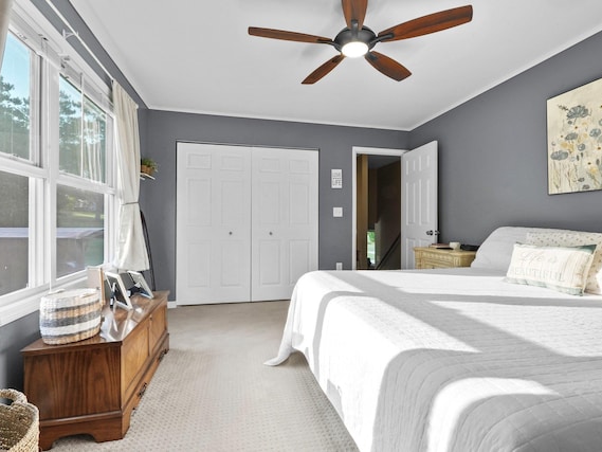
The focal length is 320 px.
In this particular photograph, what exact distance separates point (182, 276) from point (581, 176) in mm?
4181

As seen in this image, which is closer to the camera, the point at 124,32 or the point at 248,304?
the point at 124,32

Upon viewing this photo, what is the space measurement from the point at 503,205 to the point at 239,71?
2.87 m

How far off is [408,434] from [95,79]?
116 inches

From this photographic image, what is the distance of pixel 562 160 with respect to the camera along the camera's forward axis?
248 centimetres

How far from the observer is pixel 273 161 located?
438 cm

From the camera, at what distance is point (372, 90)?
3.38m

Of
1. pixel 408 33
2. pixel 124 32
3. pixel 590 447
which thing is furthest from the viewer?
pixel 124 32

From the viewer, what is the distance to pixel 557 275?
70.4 inches

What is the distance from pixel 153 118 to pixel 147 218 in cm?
126

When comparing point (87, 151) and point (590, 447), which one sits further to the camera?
point (87, 151)

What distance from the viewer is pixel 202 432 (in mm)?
1647

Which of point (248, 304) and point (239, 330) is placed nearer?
point (239, 330)

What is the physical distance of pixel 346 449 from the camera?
150 cm

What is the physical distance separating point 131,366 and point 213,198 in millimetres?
2658

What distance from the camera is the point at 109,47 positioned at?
8.59ft

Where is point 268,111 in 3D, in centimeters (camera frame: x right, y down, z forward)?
(-41, -147, 412)

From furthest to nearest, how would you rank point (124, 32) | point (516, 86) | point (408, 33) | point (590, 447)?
point (516, 86) → point (124, 32) → point (408, 33) → point (590, 447)

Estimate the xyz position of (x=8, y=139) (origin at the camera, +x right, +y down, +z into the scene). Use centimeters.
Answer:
(-147, -44, 167)

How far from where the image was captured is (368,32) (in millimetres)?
2023

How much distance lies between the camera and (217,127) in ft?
13.8

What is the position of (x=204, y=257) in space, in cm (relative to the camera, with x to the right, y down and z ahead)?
(-124, 41, 419)

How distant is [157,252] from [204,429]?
281 centimetres
